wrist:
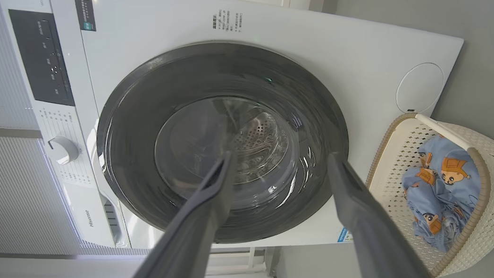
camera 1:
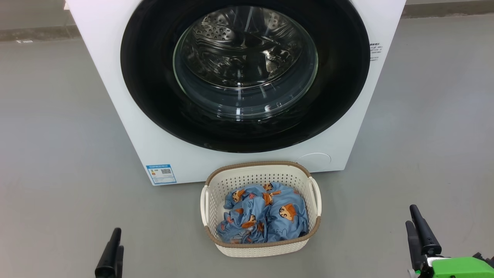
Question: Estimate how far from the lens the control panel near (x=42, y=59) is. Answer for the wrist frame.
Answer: Around 0.387 meters

